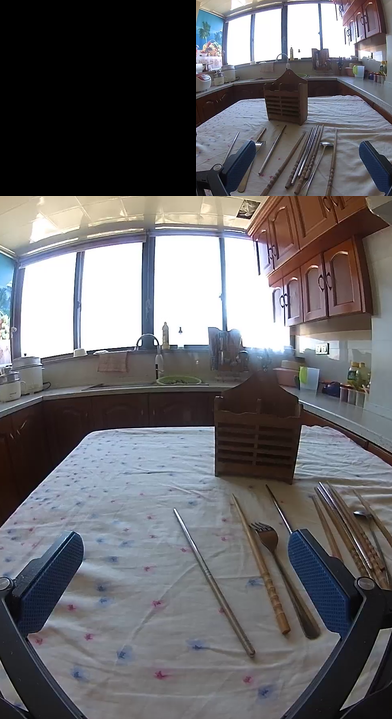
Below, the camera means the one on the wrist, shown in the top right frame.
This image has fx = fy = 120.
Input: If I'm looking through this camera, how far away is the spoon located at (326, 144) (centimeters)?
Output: 28.1 cm
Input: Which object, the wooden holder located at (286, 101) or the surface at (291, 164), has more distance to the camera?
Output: The wooden holder located at (286, 101)
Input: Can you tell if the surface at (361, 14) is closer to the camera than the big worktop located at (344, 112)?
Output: No
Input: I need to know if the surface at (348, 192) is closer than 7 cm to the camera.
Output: No
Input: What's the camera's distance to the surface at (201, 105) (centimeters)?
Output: 102.7 cm
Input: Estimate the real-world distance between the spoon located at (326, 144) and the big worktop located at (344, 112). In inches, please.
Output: 9.6 in
